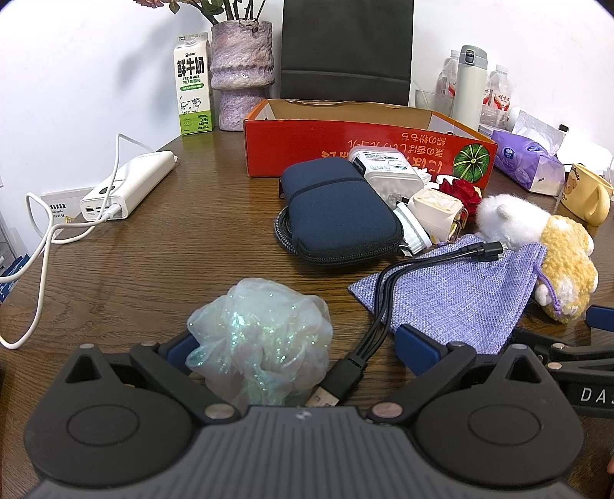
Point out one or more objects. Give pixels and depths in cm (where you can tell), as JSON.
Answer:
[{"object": "white power bank", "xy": [127, 184], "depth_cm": 26.1}, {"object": "black multi-head cable", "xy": [368, 342]}, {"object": "shimmery pale scrunchie", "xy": [261, 342], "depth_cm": 9.5}, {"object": "milk carton", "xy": [194, 88], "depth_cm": 48.9}, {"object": "vase", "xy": [242, 73], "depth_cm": 45.1}, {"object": "navy zip case", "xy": [338, 219], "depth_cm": 18.2}]

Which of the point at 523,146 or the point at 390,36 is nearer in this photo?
the point at 523,146

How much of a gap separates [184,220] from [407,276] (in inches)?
7.96

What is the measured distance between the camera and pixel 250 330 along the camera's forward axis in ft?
0.314

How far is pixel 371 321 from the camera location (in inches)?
6.47

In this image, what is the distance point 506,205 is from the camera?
19.6cm

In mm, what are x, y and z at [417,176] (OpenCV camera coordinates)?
(106, -76, 250)

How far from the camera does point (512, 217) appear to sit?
0.191 metres

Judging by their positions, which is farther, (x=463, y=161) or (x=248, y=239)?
(x=463, y=161)

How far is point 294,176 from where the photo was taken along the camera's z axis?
0.240 metres

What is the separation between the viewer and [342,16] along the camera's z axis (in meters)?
0.388

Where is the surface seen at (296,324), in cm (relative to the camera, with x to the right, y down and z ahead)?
(-0.3, 2.4, 10.1)

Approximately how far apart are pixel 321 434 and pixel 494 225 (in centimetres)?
22.8

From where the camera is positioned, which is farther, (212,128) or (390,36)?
(212,128)

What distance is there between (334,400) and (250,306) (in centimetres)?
5.5

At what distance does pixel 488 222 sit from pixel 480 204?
0.076 ft

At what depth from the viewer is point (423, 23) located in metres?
0.443

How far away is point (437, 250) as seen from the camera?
210 millimetres
